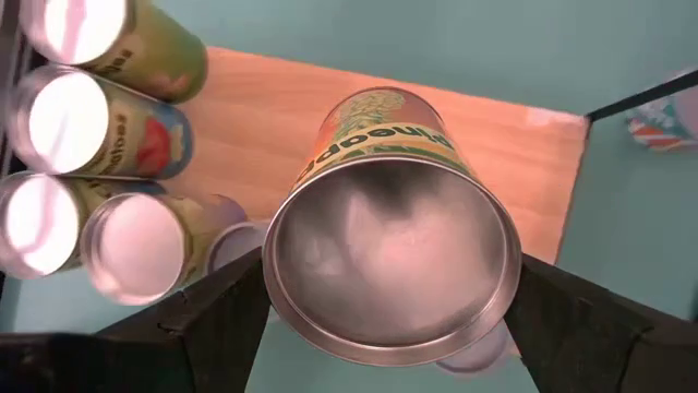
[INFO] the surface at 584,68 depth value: 310 millimetres
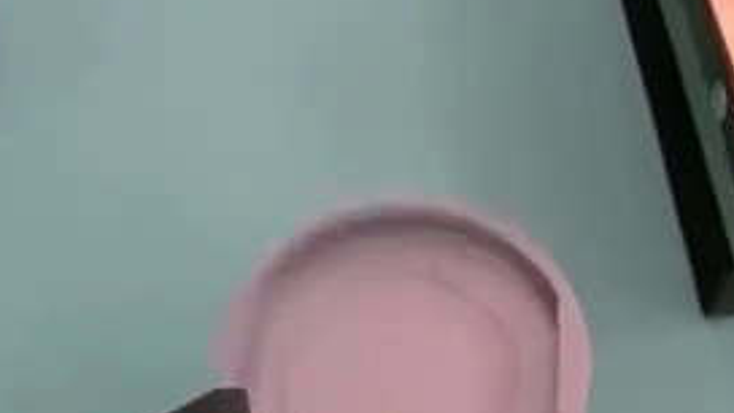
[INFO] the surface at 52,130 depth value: 260 millimetres
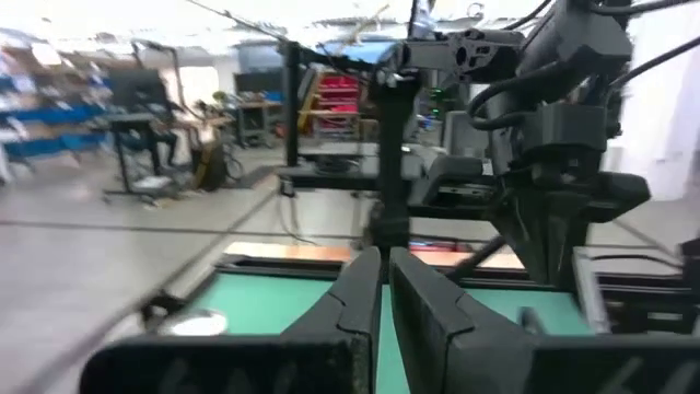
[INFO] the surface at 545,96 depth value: 316 millimetres
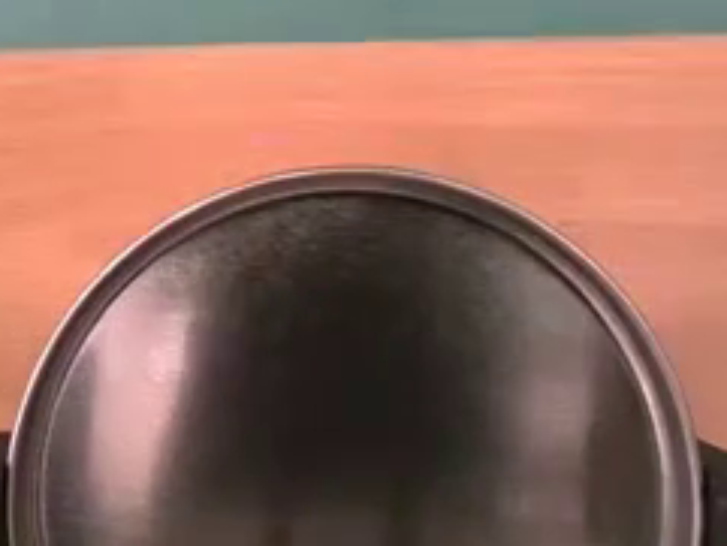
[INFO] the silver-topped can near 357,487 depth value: 97 millimetres
